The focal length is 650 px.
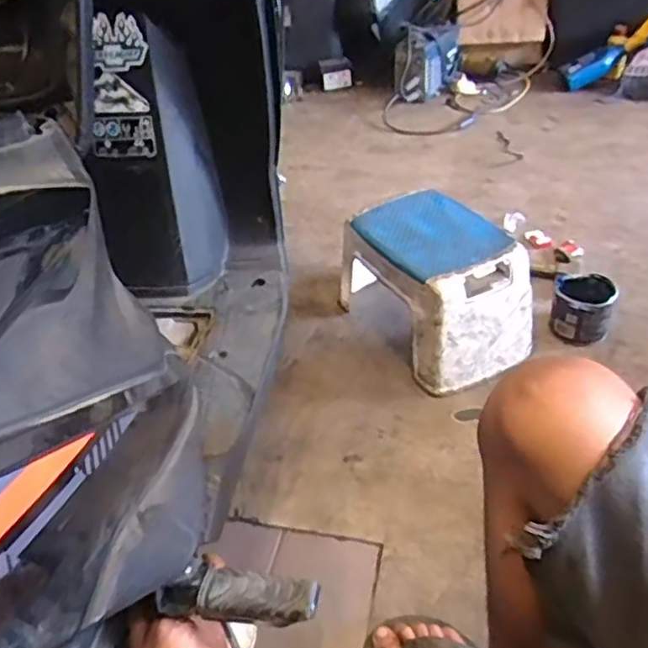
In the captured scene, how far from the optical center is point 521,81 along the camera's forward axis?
2.37 m

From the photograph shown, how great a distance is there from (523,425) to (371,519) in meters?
0.55

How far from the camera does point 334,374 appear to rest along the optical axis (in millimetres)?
1161

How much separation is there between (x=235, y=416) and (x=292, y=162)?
1422 millimetres

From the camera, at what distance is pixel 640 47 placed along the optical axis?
1924 mm

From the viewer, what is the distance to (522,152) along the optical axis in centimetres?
183.6

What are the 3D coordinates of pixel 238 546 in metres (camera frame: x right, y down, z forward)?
(-0.121, 0.313, 0.915)

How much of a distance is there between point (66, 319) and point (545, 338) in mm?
976

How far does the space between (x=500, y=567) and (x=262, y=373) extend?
308mm

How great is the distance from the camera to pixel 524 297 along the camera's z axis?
42.07 inches

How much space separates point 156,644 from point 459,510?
0.57 m

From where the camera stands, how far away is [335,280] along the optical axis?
1.40m

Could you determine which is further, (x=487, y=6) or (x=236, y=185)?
(x=487, y=6)

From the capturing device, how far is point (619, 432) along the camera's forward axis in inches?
16.06

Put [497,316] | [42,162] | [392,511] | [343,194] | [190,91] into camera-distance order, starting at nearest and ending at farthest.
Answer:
1. [42,162]
2. [190,91]
3. [392,511]
4. [497,316]
5. [343,194]

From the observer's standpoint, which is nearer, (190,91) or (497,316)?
(190,91)

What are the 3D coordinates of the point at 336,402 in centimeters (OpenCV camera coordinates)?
(2.1, 13.3, 111.0)

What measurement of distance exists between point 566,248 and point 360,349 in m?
0.51

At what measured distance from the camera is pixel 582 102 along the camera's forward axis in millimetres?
1954

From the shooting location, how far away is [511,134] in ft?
6.33

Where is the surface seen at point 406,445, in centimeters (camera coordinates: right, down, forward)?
(13.0, 19.1, 102.8)

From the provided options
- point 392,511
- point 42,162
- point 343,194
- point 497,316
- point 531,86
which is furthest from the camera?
point 531,86

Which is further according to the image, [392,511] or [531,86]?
[531,86]
